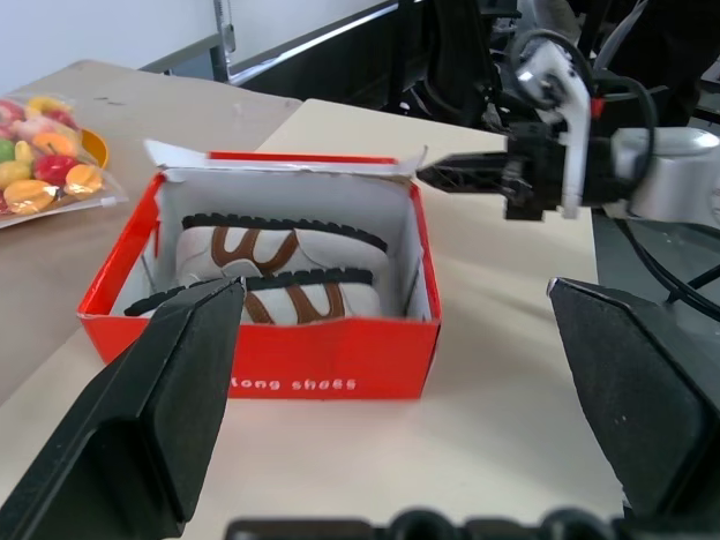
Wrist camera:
Operator: farther from camera: pixel (187, 162) or pixel (664, 407)?
(A) pixel (187, 162)
(B) pixel (664, 407)
Robot: (A) pixel (187, 162)
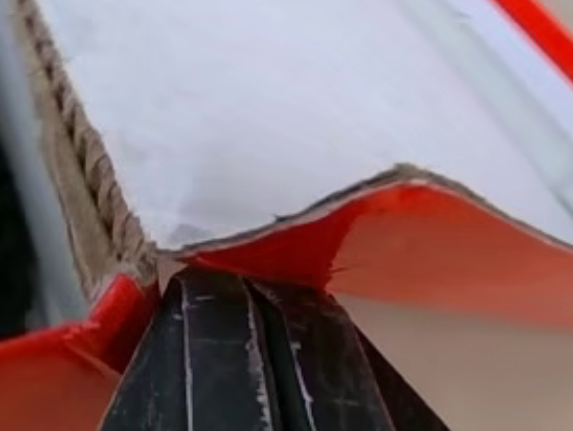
Operator: farther from camera: pixel (226, 421) or pixel (153, 218)?
(A) pixel (226, 421)
(B) pixel (153, 218)
Robot: (B) pixel (153, 218)
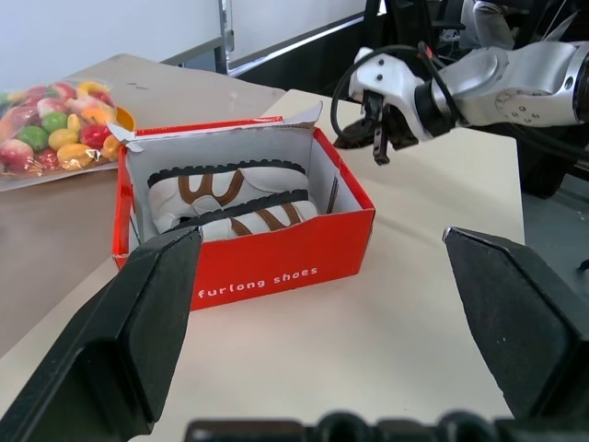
Operator: farther from camera: pixel (352, 354) or pixel (549, 352)?
(A) pixel (352, 354)
(B) pixel (549, 352)
Robot: (A) pixel (352, 354)
